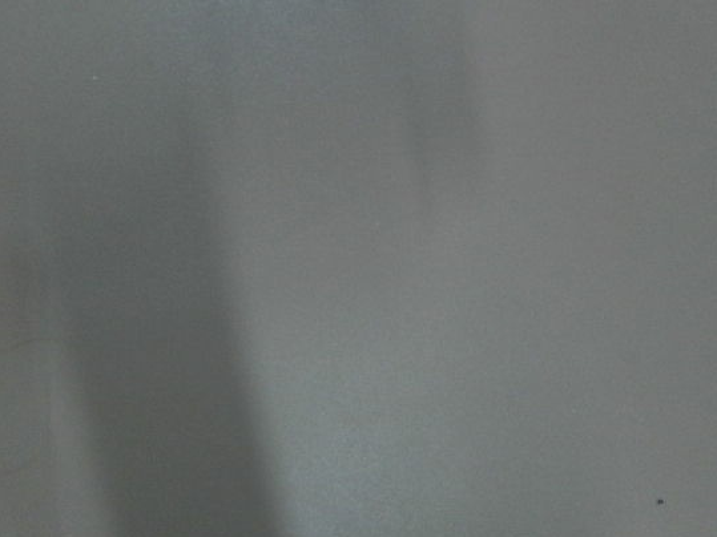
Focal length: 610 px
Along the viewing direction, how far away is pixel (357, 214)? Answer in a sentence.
From the lens, pixel (357, 214) is about 34.6 cm away.

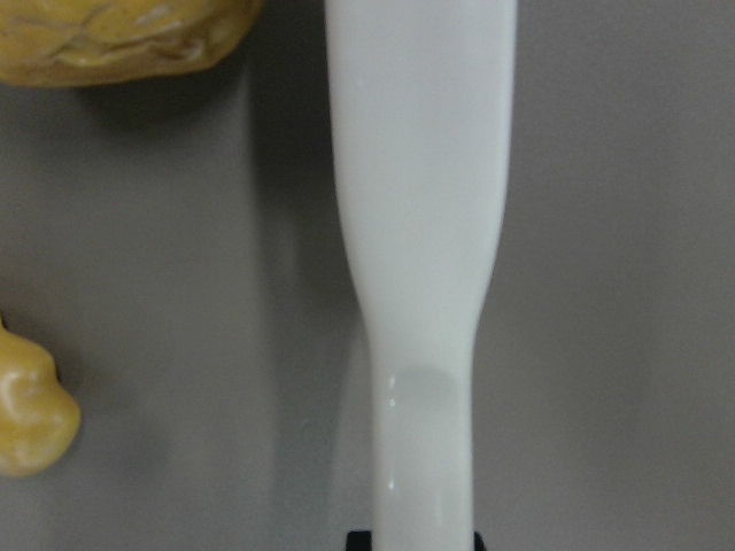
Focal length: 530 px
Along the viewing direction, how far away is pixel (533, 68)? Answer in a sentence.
From the lens, pixel (533, 68) is about 19.0 cm away.

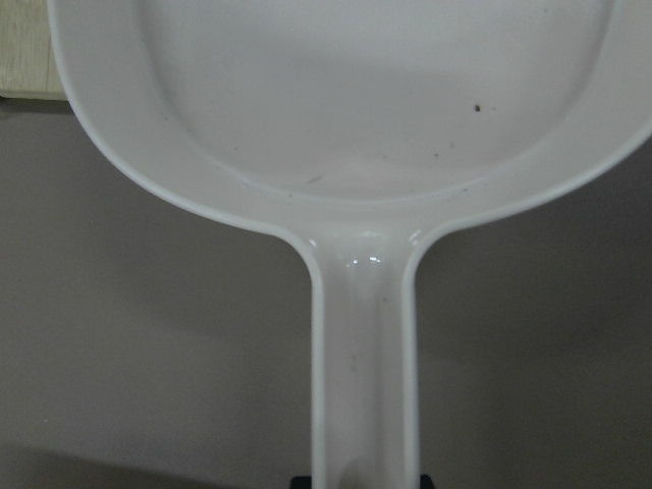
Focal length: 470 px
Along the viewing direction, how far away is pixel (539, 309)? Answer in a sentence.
From the lens, pixel (539, 309) is about 24.1 cm away.

